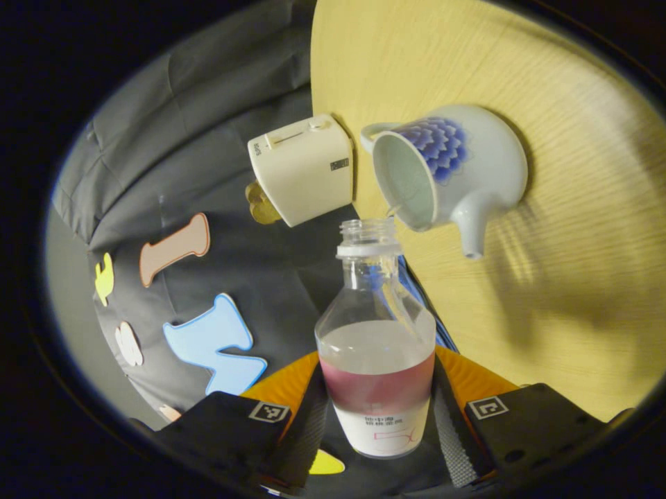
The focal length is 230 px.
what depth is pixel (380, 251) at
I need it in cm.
Approximately 10.1 cm.
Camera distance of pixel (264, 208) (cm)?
Approximately 41.7 cm.
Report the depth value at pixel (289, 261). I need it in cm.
Approximately 50.5 cm.
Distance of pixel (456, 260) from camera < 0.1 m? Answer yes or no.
No.
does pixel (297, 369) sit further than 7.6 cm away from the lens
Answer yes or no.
Yes.
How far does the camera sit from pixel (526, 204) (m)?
Approximately 0.103 m.
